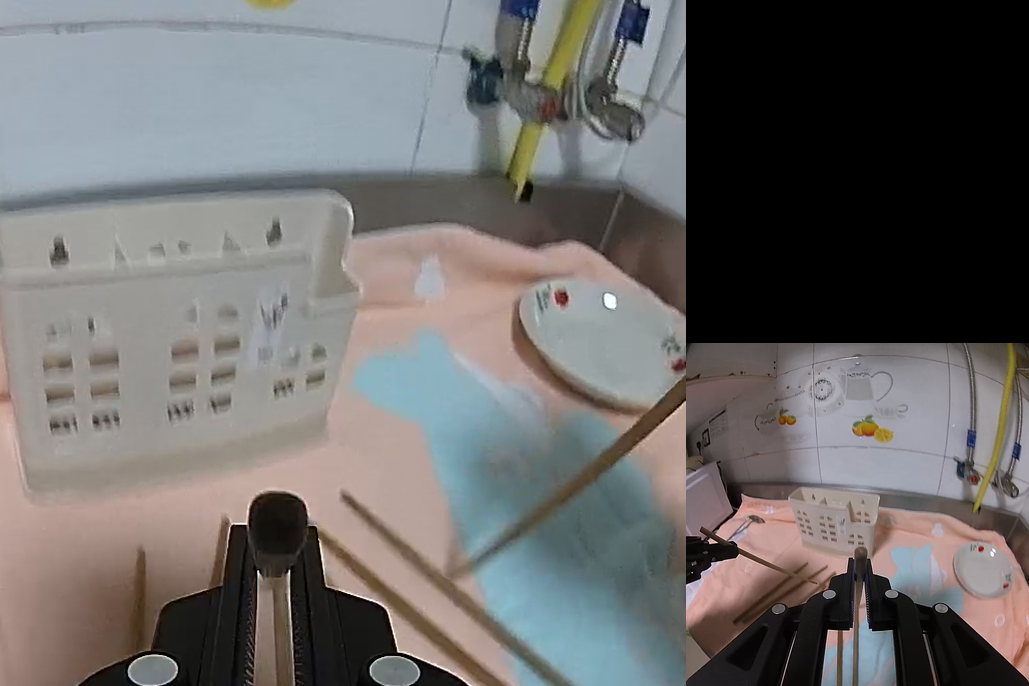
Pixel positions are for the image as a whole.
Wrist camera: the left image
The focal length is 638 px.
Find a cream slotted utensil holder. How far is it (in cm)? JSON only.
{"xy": [171, 348], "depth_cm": 29.9}
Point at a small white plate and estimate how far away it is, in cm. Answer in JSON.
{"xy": [600, 343], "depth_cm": 53.8}
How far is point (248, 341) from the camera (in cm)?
31.8
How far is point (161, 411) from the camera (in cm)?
32.4
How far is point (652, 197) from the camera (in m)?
0.608
